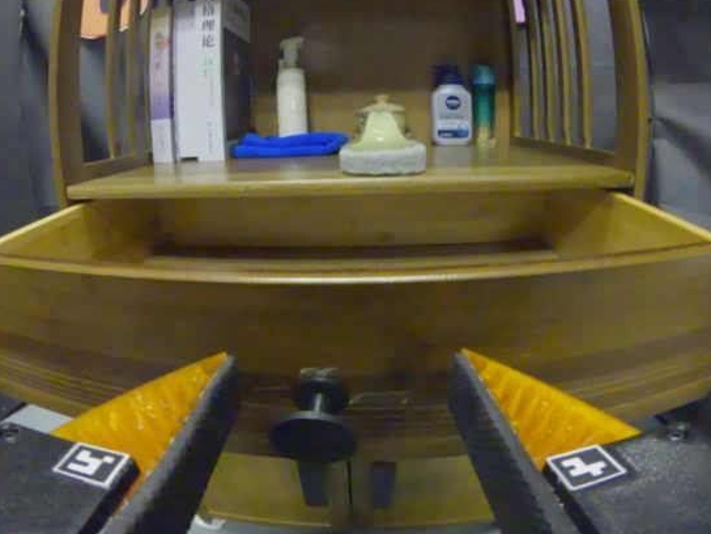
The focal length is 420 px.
the spot at (9, 195) distance to camera: 0.790 metres
depth of the spot at (652, 179): 0.776 metres
estimated depth of the spot at (550, 207): 0.425 metres
the spot at (420, 369) depth value: 0.164 metres
depth reading for the spot at (289, 156): 0.506 metres
closer: the spot at (523, 339) or the spot at (497, 420): The spot at (497, 420)
straight-line distance the spot at (289, 156) to the spot at (652, 179): 0.821 metres
distance between the spot at (523, 339) and the spot at (497, 420): 0.063 metres
